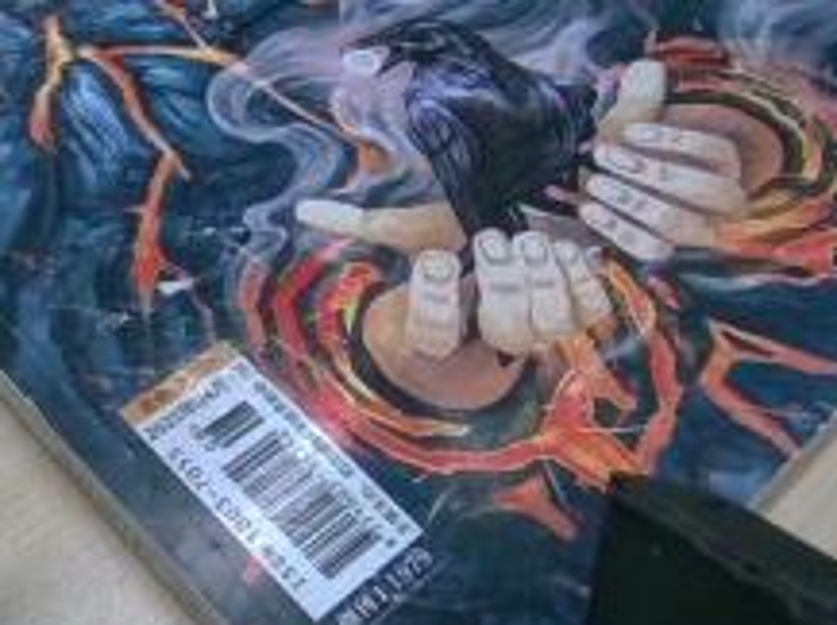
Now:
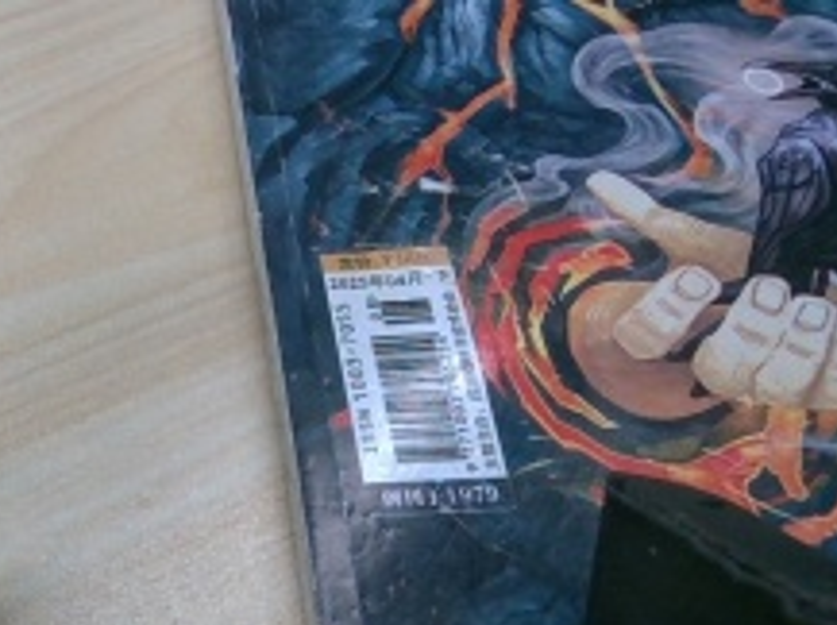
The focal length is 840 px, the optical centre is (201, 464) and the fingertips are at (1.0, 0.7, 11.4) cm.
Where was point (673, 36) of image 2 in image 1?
[269, 51]
